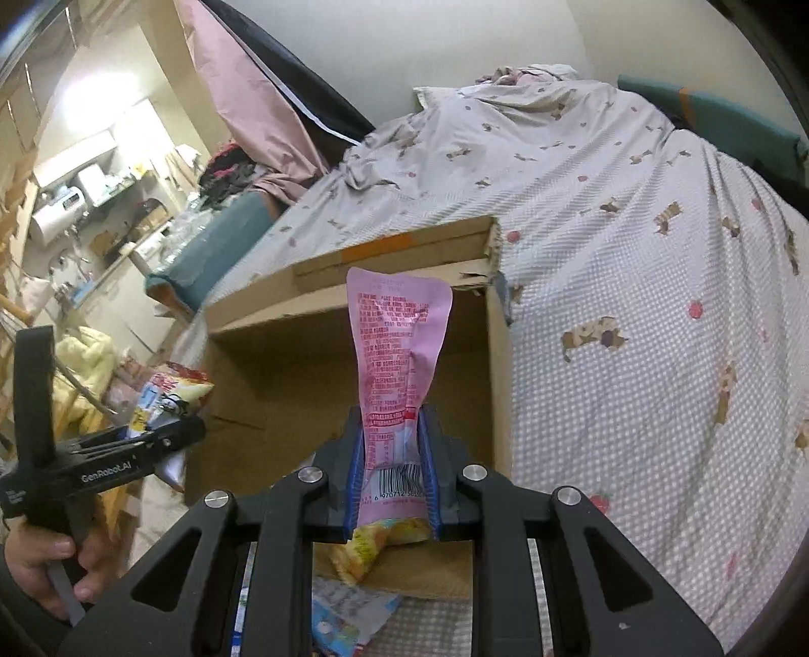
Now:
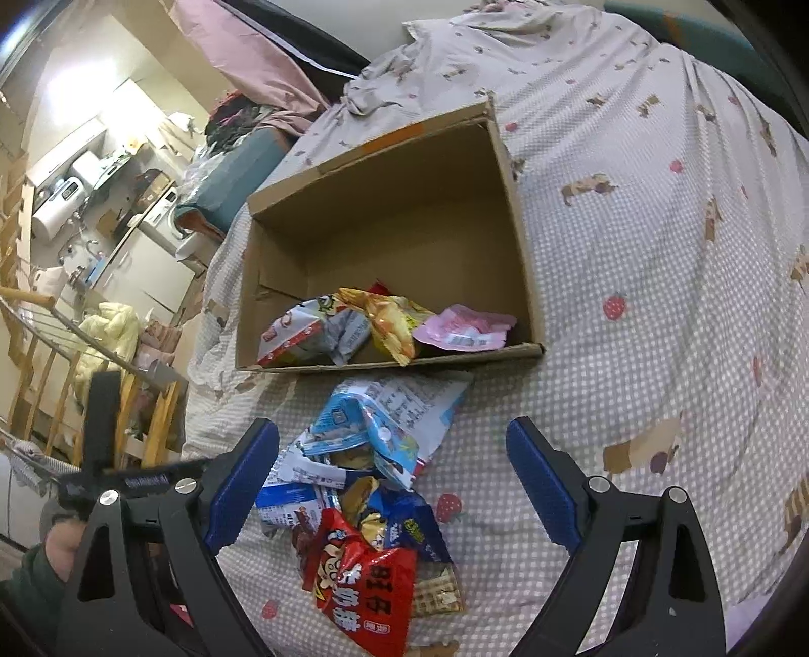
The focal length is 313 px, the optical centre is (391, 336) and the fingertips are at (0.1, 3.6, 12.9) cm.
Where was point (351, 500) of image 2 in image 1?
out of view
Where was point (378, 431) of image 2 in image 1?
[317, 625]
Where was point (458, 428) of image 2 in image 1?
[403, 613]
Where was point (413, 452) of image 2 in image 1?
[353, 638]
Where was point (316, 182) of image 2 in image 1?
[283, 306]
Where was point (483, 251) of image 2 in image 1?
[458, 426]
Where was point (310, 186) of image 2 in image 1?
[275, 310]
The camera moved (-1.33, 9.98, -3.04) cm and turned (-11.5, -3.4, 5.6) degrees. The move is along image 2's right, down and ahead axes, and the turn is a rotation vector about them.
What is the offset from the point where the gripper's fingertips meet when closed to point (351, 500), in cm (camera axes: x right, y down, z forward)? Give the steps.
In image 1: out of view, so can't triangulate
Depth by eye: about 21.6 cm
Right of the camera: about -3.1 cm
Down from the camera: about 12.7 cm
From the fingertips = (right, down, depth) - fingertips = (-3.1, 12.7, 21.6) - (0.1, 3.6, 12.9) = (-3.2, 9.1, 8.7) cm
Would closing now pinch that exact spot? no
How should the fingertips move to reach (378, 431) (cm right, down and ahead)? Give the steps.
In image 1: (317, 625)
Lens distortion: too large to triangulate
Depth by eye: about 20.1 cm
Right of the camera: about -0.9 cm
Down from the camera: about 6.3 cm
From the fingertips = (right, down, depth) - fingertips = (-0.9, 6.3, 20.1) - (0.1, 3.6, 12.9) = (-1.0, 2.7, 7.2) cm
Would closing now pinch that exact spot? no
